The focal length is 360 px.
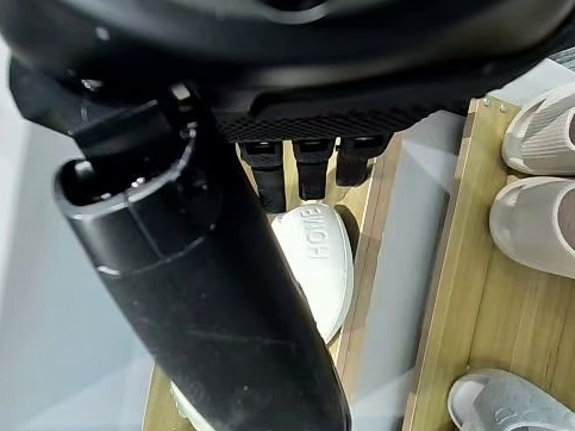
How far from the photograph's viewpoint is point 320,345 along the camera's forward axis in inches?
3.25

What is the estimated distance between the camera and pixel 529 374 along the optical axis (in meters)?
0.45

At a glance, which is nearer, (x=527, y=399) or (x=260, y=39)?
(x=260, y=39)

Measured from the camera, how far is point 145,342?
2.59 inches

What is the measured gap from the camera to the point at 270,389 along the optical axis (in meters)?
0.07

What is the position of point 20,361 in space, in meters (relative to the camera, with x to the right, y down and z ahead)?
(-0.290, 0.159, 0.375)

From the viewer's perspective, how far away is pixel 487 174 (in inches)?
20.26

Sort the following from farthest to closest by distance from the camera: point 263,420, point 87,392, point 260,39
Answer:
point 87,392
point 263,420
point 260,39

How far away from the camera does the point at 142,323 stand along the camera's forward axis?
0.06 m

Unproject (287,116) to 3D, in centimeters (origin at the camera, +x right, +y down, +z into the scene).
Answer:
(0.0, -1.8, 6.7)

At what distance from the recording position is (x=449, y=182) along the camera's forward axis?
53.9cm

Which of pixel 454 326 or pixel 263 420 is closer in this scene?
pixel 263 420

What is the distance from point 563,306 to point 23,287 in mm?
611

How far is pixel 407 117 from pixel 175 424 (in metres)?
0.39

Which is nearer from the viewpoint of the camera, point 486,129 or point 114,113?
point 114,113

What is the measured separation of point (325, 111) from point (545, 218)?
1.454 feet

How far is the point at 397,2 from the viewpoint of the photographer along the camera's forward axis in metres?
0.05

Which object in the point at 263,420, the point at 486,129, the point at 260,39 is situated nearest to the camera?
the point at 260,39

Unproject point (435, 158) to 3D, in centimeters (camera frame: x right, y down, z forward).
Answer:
(20.9, -8.0, 52.7)

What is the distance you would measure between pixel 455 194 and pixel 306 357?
49.6 cm

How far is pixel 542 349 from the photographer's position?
44.4 centimetres

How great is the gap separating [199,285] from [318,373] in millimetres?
38

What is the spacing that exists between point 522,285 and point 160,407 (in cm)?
46.5
